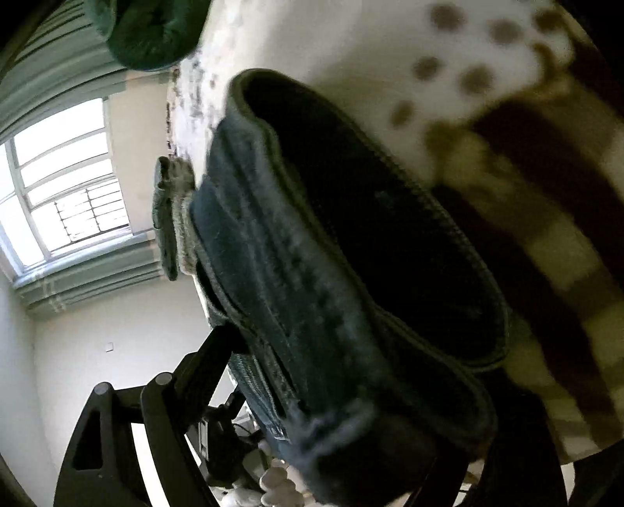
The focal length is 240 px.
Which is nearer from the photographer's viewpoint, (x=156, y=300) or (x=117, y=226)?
(x=117, y=226)

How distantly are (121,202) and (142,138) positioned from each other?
53.9cm

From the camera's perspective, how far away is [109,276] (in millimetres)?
1575

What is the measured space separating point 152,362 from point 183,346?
0.34m

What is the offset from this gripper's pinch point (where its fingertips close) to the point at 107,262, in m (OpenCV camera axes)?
(-1.759, -0.030, 1.361)

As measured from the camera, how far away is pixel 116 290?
170.2 centimetres

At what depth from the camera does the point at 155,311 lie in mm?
1906

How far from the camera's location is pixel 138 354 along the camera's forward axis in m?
1.57

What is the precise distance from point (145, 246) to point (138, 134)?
37.97 inches

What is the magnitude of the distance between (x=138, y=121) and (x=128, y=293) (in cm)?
161.9

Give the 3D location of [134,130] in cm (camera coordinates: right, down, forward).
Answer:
(-118.0, -87.3, 106.8)

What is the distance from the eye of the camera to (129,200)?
140.4 centimetres

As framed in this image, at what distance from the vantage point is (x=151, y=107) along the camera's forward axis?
103.3 cm

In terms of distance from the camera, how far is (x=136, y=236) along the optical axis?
1616 millimetres

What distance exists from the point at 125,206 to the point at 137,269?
62.9 cm

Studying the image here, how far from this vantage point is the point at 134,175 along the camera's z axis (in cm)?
130.2

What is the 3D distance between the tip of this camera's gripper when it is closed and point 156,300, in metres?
2.45

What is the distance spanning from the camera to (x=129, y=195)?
4.513ft

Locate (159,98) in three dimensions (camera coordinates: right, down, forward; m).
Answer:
(-0.983, -1.051, 1.024)

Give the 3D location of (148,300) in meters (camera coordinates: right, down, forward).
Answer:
(-1.637, 0.394, 1.948)

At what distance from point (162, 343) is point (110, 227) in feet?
3.62

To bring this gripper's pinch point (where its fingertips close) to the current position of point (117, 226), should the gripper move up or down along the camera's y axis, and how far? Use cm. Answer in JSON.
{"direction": "up", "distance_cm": 32.3}
